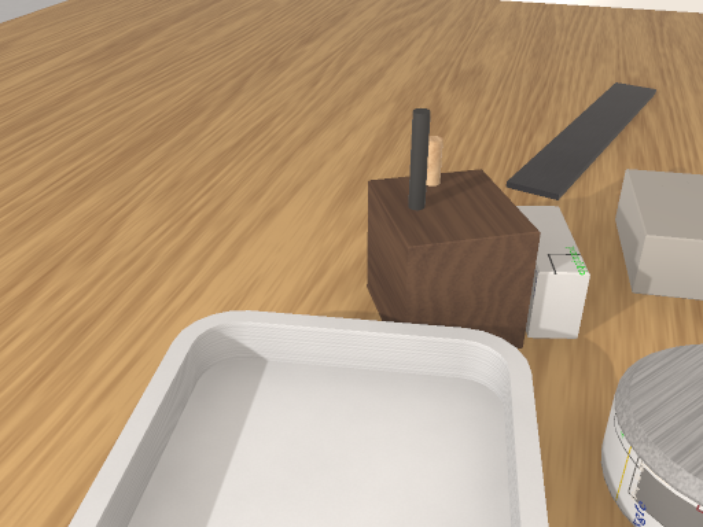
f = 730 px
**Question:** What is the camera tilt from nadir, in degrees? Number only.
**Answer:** 58

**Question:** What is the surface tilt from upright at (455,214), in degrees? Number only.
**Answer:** 90

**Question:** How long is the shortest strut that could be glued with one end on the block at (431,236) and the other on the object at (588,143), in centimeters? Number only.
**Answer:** 10.6

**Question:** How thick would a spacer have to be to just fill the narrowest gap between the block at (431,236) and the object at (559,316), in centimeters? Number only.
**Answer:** 0.5

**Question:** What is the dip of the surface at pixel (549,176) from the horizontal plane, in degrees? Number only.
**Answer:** 0

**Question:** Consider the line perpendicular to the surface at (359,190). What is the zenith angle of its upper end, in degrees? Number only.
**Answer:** 0

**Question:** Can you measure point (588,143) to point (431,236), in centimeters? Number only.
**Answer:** 27.3

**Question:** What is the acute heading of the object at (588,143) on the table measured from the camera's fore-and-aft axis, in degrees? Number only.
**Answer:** 33

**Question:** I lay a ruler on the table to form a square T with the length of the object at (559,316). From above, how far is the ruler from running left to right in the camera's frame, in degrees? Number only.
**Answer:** 2

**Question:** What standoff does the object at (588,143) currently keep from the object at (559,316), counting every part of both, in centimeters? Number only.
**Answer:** 7.9

